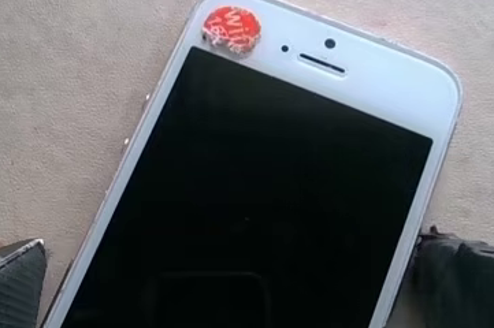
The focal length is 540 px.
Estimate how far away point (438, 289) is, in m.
0.086
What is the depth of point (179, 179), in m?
0.104
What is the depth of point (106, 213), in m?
0.103
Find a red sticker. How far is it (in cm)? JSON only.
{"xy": [231, 28], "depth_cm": 11.1}
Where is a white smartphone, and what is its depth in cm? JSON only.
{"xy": [214, 323], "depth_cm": 9.8}
